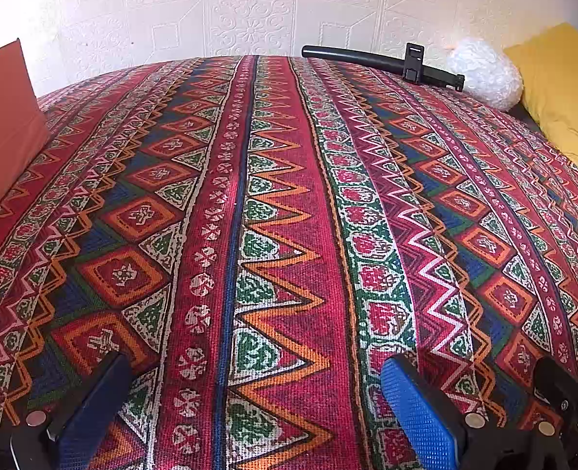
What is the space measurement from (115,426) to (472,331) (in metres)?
0.152

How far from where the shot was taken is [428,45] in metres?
0.513

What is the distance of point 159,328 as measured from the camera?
0.328ft

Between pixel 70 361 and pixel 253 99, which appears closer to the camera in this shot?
pixel 70 361

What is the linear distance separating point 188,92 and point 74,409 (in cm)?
30.3

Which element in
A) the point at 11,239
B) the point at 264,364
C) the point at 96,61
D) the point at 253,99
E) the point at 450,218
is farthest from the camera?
the point at 96,61

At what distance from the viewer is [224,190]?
0.525ft

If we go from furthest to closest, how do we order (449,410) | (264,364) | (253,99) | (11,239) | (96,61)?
1. (96,61)
2. (253,99)
3. (11,239)
4. (264,364)
5. (449,410)

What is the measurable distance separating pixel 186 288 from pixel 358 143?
0.170 meters

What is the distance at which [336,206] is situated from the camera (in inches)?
6.33

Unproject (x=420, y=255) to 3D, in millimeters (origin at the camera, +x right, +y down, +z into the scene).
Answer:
(68, 9, 144)

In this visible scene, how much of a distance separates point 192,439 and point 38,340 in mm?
78

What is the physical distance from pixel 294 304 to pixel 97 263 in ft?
0.300

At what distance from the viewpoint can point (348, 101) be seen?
0.288 meters

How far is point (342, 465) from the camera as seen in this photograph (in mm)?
73

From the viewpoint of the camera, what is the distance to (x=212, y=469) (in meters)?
0.069

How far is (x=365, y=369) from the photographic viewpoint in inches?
3.91

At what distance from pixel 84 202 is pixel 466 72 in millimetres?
667

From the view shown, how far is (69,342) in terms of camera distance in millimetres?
88

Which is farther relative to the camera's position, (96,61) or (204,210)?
(96,61)

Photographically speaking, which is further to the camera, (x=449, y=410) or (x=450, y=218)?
(x=450, y=218)

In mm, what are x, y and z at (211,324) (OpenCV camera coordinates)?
(-29, 33, 105)

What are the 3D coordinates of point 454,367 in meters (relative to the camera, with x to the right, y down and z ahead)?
(0.071, 0.052, 0.102)
